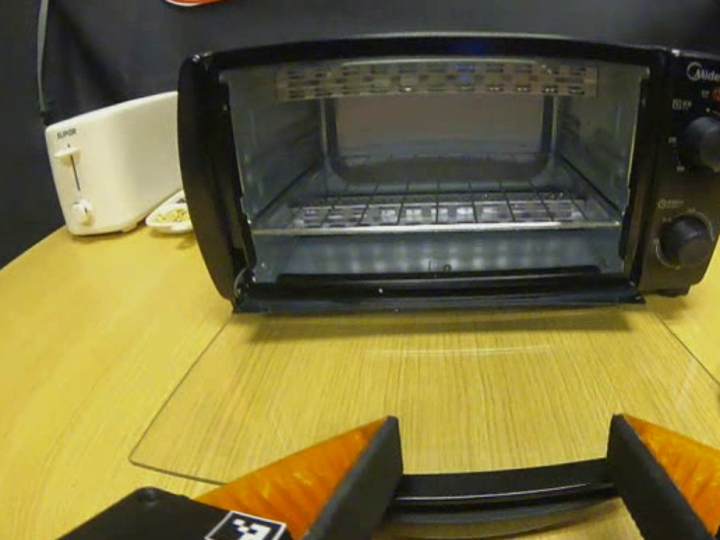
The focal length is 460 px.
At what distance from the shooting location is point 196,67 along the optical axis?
0.669 ft

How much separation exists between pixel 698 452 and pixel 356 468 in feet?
0.32

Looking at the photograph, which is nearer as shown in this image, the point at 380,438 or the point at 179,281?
the point at 380,438

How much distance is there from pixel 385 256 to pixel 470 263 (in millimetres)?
53

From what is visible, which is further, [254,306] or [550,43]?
[254,306]

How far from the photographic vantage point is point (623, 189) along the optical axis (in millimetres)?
218

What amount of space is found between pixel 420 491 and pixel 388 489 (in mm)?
15

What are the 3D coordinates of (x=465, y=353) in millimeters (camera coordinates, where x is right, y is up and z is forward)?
(54, -51, 231)

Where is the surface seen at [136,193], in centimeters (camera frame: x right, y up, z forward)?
(-26.4, 8.8, 45.7)

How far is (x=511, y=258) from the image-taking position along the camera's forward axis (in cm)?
25.9

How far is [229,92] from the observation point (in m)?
0.22

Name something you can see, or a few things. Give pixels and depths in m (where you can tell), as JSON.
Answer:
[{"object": "black electric oven", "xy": [447, 163], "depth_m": 0.401}, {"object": "white toaster", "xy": [105, 163]}]

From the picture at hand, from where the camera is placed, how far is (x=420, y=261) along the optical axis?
0.27m

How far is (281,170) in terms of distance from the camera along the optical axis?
1.028 ft

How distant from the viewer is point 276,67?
0.20m

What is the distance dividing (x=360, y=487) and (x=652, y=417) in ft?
0.46

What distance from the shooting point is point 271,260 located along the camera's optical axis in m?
0.28

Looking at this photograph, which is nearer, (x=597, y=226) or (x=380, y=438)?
(x=380, y=438)
